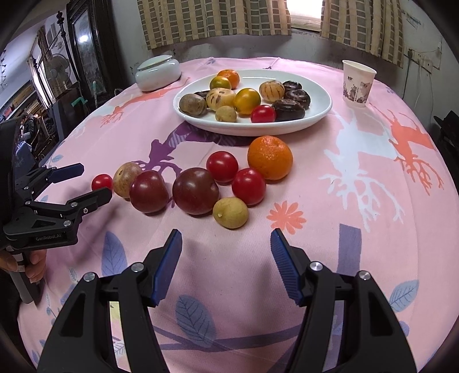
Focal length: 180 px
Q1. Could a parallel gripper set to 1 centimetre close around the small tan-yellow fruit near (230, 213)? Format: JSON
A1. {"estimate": false}

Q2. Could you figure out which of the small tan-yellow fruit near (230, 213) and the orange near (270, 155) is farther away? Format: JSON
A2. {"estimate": "orange"}

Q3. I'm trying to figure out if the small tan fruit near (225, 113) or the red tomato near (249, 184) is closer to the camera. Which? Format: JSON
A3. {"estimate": "red tomato"}

